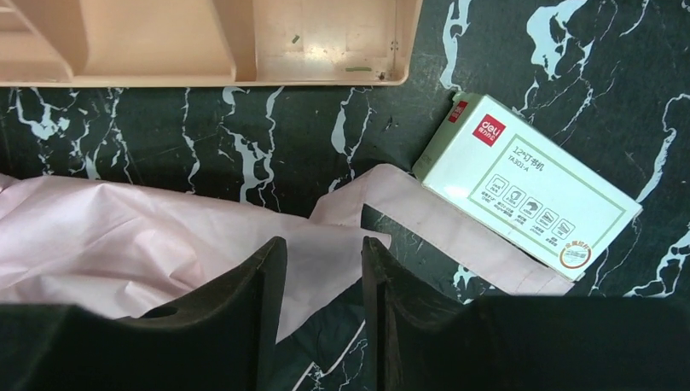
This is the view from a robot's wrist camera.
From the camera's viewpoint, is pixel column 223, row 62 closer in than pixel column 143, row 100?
yes
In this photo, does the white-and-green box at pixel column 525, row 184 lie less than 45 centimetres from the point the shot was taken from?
yes
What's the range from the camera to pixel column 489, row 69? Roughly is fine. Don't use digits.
twenty-two centimetres
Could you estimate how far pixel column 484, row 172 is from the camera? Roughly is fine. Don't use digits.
twenty centimetres
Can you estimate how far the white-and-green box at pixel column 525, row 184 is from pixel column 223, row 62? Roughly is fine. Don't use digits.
seventeen centimetres
